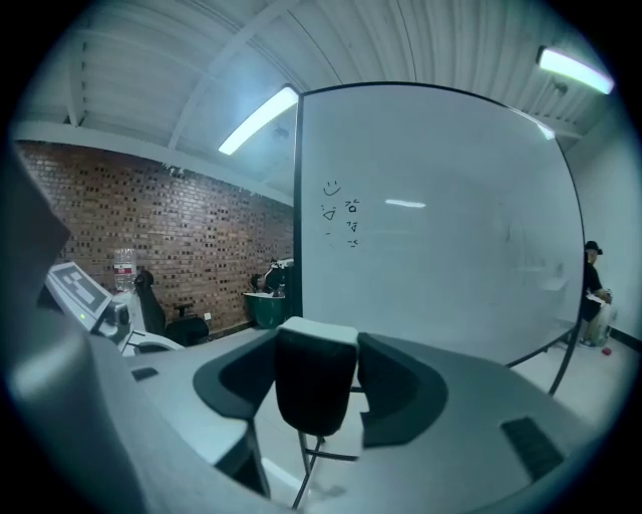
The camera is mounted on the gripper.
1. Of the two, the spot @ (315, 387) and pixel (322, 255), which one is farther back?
pixel (322, 255)
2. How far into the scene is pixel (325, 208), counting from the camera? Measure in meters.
0.34
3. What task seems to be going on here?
No clear task is under way; the gripper just seems to be facing a whiteboard.
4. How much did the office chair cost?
I can't tell its price from a photo.
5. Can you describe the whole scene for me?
This is a wide, fisheye view of a room with a brick wall, a pale ribbed ceiling and bright tube lights. A big whiteboard with a few small black doodles stands in the middle, with the gripper in front of it. There is a dark office chair on the left, and a person in a dark cap is partly visible at the right.
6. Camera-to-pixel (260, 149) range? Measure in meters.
2.01
